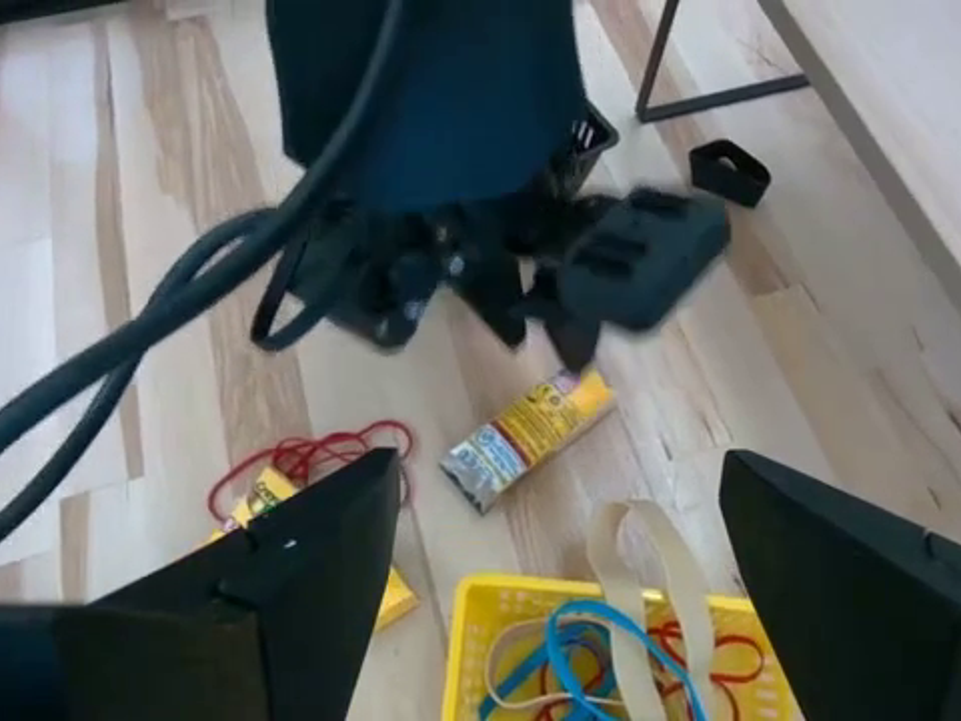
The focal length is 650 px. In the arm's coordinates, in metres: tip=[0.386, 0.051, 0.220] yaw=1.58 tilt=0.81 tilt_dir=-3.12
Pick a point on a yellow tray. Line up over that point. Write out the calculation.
Yellow tray: pixel (661, 611)
Going straight down, the gripper lands at: (528, 594)
Error right in the image ≈ 0.057 m
Error up in the image ≈ -0.006 m
Image right, in the arm's axes = (cos(yaw), sin(yaw)) = (cos(1.58), sin(1.58)) = (-0.009, 1.000)
Image up, in the arm's axes = (-sin(yaw), cos(yaw)) = (-1.000, -0.009)
Move = error right × image right + error up × image up = 0.057 × (-0.009, 1.000) + (-0.006) × (-1.000, -0.009) = (0.005, 0.057) m
Target = tip + move = (0.386, 0.051) + (0.005, 0.057) = (0.391, 0.108) m
Distance to move = √(0.005² + 0.057²) = 0.057 m
Already lined up (within 0.02 m)? 0.057 ≥ 0.02, so no
